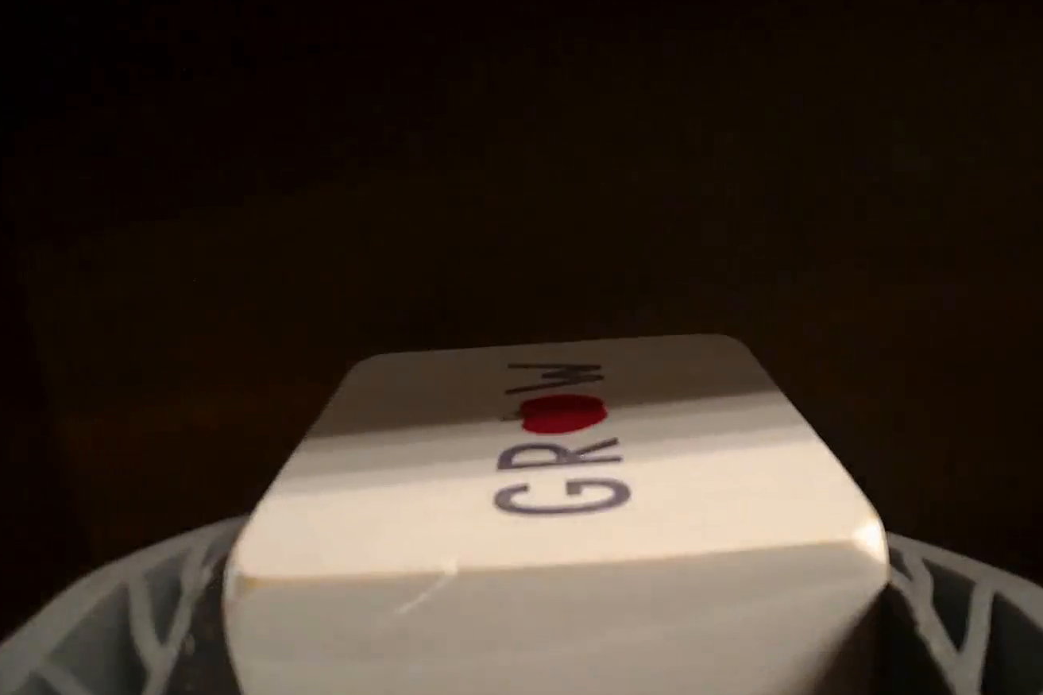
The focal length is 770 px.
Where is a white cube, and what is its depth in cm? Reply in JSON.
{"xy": [549, 593], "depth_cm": 7.9}
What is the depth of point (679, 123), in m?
0.31
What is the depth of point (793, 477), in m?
0.09
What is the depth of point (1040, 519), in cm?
35.7
